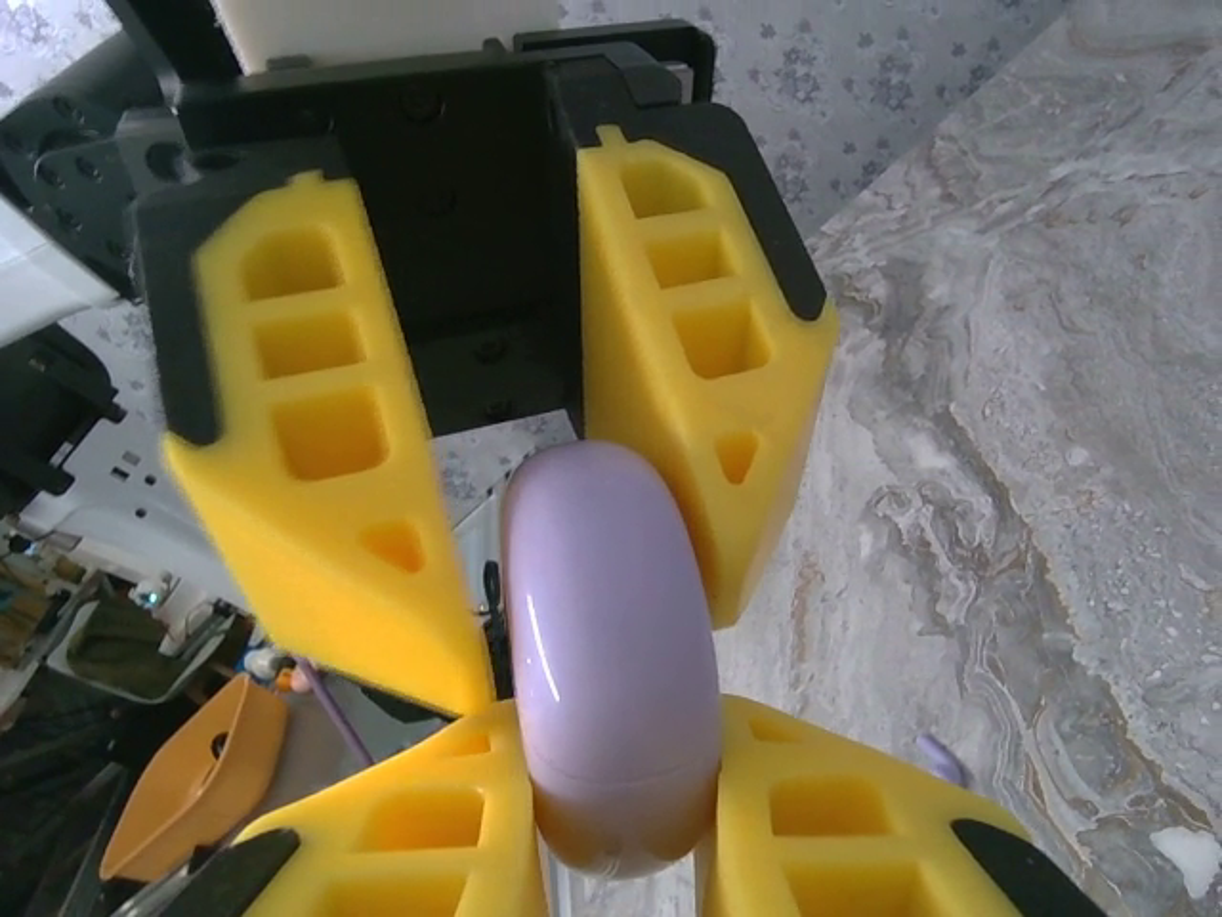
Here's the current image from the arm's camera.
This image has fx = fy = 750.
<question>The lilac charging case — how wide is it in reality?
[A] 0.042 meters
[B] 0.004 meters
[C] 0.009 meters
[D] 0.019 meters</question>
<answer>[D]</answer>
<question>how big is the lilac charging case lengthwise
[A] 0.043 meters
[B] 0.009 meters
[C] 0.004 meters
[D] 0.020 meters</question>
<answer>[A]</answer>
